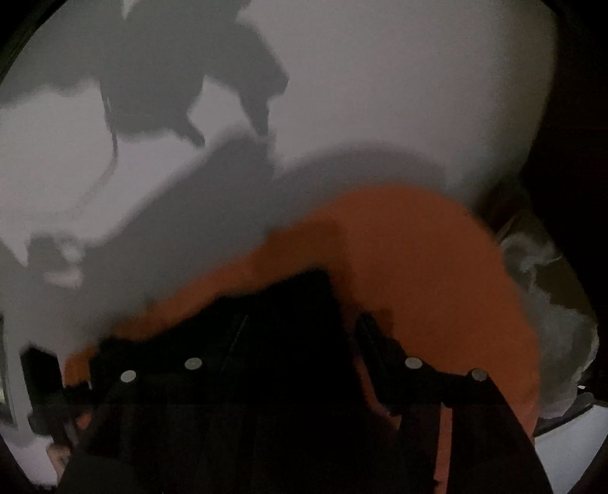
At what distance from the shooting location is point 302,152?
0.223m

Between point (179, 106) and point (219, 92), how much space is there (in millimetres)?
35

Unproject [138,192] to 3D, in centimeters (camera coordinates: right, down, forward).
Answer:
(-18.2, -7.1, 20.3)

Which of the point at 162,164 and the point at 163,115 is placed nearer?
the point at 163,115

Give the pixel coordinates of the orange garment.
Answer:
(418,266)

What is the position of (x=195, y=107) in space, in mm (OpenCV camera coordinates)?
(-88, -122, 147)

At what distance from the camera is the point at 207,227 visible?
292 mm

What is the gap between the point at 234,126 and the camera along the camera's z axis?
0.176 metres

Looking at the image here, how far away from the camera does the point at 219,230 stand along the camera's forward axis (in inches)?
11.92

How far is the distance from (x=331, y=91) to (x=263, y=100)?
0.059 metres

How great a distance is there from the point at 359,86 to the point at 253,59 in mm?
95

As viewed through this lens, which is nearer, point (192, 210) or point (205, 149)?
point (205, 149)

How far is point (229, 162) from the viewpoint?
211 mm

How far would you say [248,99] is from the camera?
155mm

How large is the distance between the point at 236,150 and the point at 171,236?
16.4 cm

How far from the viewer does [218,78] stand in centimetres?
13.0

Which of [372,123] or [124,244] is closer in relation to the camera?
[372,123]

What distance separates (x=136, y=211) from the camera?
225 mm
